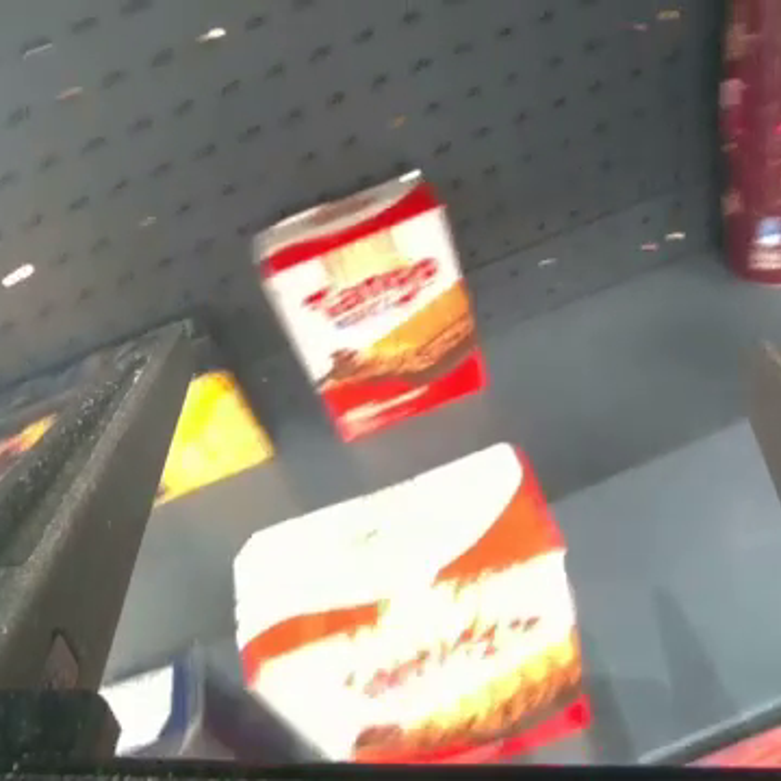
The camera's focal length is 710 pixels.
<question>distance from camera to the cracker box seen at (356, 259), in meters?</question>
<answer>~0.371 m</answer>
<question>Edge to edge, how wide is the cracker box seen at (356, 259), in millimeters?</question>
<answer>~103 mm</answer>
